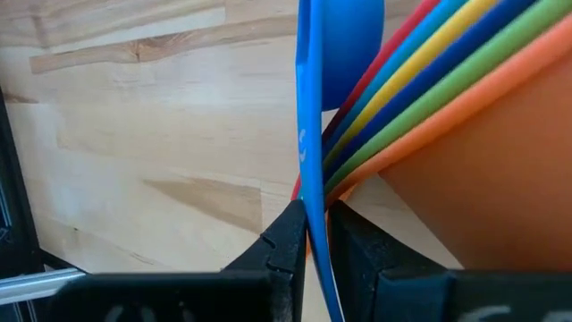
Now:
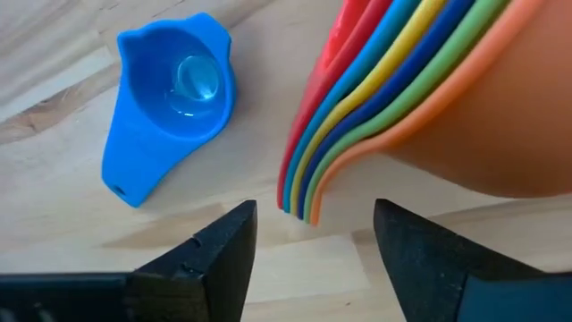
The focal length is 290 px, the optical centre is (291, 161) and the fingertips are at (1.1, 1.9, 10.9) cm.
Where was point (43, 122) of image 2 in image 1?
[146, 55]
